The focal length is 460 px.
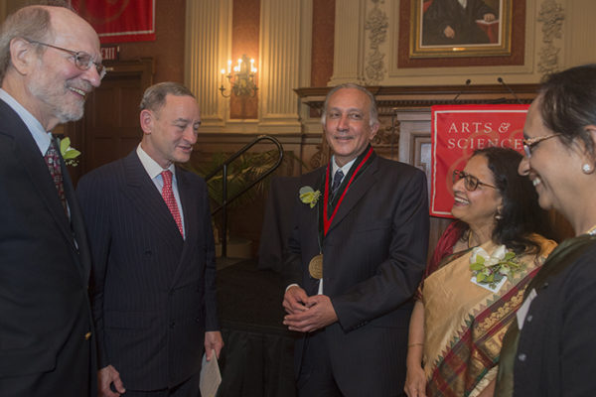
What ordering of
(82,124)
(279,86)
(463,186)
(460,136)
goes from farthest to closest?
(82,124) → (279,86) → (460,136) → (463,186)

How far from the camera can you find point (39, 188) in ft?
3.64

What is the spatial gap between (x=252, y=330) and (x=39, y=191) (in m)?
1.82

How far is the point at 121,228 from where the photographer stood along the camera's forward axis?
1686 mm

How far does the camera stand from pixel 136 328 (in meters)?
1.66

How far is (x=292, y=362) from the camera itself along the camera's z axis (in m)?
2.58

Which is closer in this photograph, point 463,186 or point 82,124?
point 463,186

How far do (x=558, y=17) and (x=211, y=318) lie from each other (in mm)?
6062

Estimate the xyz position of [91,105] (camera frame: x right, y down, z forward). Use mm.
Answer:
(-3713, -1673, 8281)

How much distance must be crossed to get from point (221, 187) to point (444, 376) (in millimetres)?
3920

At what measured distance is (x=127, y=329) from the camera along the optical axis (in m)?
1.66

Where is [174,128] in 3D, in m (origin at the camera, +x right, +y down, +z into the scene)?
(-0.50, -0.28, 1.86)

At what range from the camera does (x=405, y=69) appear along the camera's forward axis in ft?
20.8

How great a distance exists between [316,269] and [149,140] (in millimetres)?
849

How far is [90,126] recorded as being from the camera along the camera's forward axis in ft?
27.3

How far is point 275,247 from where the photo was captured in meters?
3.55

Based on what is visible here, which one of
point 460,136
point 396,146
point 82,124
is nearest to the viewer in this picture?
point 460,136

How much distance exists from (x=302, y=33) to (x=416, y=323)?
5.69m

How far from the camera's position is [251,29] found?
700 centimetres

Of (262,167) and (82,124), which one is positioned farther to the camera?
(82,124)

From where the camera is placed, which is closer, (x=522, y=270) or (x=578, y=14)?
(x=522, y=270)

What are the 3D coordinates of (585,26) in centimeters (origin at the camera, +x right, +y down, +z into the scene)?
(362, -217, 579)

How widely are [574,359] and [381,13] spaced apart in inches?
250
